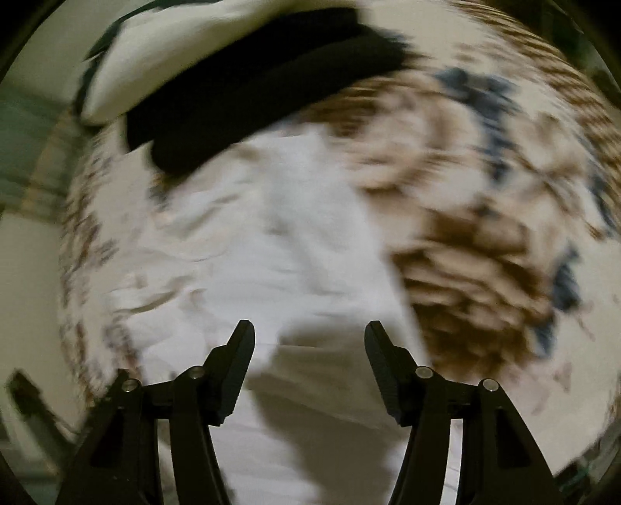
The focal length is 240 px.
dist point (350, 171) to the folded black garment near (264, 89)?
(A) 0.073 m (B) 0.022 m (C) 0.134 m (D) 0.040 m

(C)

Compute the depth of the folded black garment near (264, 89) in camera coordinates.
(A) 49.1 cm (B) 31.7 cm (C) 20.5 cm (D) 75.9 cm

(C)

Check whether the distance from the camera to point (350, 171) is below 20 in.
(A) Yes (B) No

(A)

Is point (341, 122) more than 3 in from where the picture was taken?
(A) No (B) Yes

(B)

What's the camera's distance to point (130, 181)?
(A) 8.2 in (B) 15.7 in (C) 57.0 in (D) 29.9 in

(B)

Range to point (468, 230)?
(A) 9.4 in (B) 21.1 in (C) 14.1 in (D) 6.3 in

(D)

